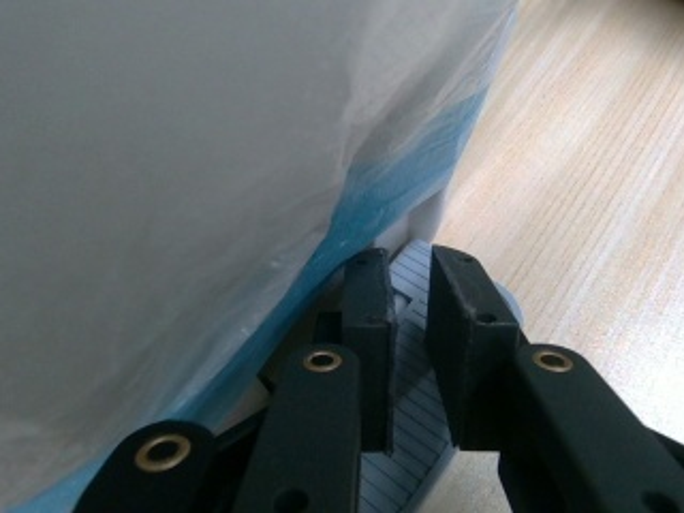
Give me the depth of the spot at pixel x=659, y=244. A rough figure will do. The camera is 13cm from the spot at pixel x=659, y=244.
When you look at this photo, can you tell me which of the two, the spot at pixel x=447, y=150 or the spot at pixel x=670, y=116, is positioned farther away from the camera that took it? The spot at pixel x=670, y=116, I'd say.
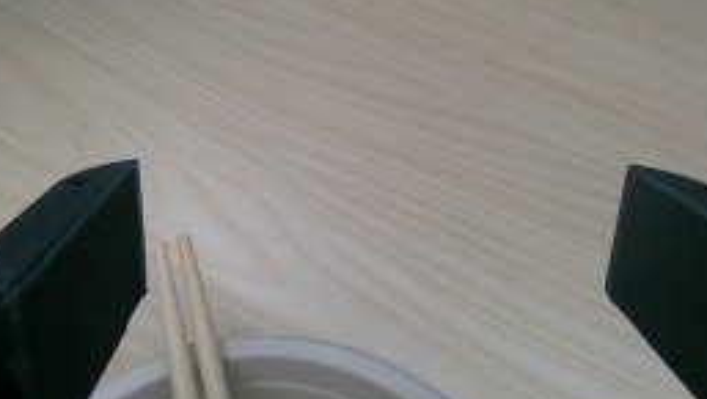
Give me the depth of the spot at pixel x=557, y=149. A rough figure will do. The camera is 29cm from the spot at pixel x=557, y=149.
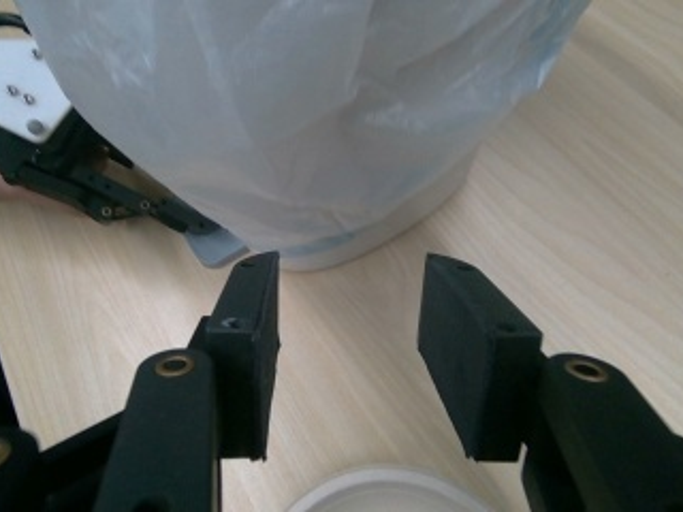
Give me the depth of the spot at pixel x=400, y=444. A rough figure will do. The camera is 26cm from the spot at pixel x=400, y=444.
